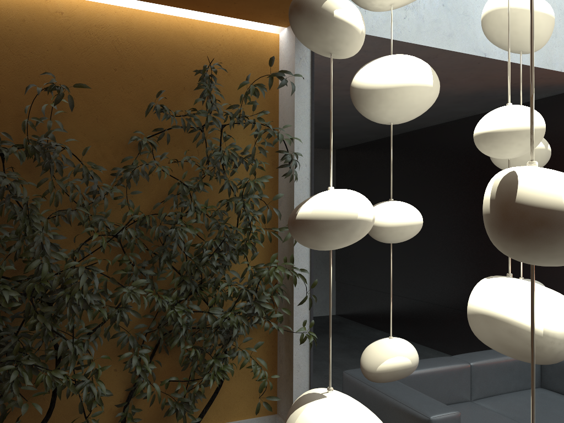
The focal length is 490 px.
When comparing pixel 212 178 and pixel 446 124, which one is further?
pixel 446 124

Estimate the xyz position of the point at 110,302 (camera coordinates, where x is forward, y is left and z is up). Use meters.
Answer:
(2.89, 1.02, -0.54)

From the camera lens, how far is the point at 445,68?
13.5 ft

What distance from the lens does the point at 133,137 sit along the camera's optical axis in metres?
2.82

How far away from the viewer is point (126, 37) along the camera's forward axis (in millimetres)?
2950

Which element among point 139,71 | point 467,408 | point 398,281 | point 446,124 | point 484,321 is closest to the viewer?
point 484,321

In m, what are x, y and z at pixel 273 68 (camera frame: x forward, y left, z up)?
(3.34, 0.06, 0.98)

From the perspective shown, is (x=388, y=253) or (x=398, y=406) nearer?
(x=398, y=406)

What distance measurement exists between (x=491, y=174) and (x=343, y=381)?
343cm

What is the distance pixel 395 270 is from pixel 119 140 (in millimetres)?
5276

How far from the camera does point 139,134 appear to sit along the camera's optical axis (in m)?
2.97

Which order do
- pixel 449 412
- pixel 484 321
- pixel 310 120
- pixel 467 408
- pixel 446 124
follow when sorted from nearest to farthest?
pixel 484 321 → pixel 449 412 → pixel 310 120 → pixel 467 408 → pixel 446 124

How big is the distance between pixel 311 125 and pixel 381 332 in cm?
513

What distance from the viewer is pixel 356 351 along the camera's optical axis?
21.1ft

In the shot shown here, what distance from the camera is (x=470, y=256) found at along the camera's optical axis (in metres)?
5.95

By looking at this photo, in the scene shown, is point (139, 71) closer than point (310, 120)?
Yes

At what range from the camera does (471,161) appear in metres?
5.95

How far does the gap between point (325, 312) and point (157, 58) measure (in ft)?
21.6

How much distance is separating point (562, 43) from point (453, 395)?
121 inches

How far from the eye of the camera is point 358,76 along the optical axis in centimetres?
67

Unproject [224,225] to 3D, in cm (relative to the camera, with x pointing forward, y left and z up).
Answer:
(298, 35, -9)

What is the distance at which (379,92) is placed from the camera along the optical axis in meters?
0.64

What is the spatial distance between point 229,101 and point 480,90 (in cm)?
282
